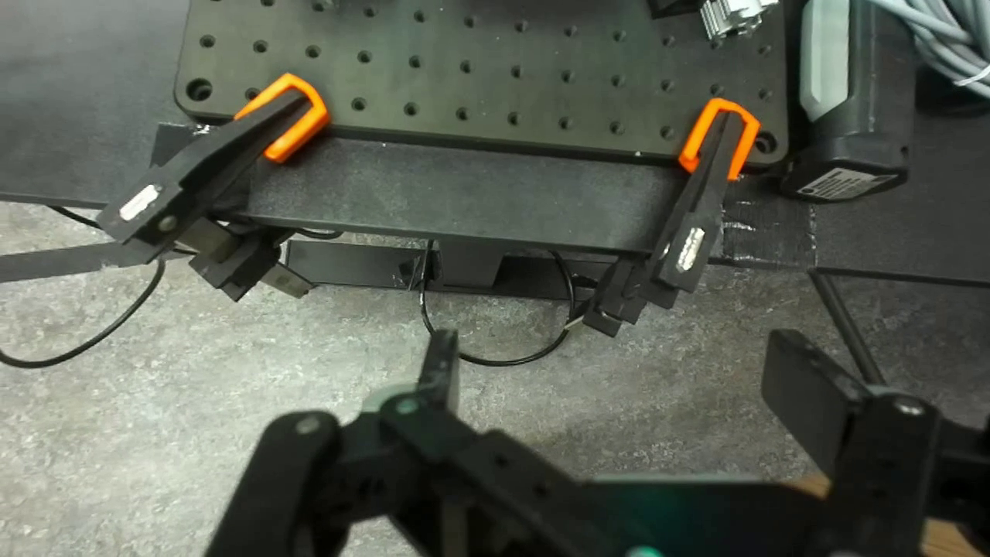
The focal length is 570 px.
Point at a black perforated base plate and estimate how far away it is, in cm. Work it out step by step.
Position in the image: (575, 78)
Edge pixels: (180, 62), (784, 86)
Apparent size = √((784 - 180)² + (86 - 62)²) = 604 px
True size ≈ 29.1 cm
Depth = focal length × true size / apparent size = 570 × 29.1 / 604 = 27.5 cm
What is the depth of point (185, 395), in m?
0.991
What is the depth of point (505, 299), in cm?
102.5
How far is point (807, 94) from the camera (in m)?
0.273
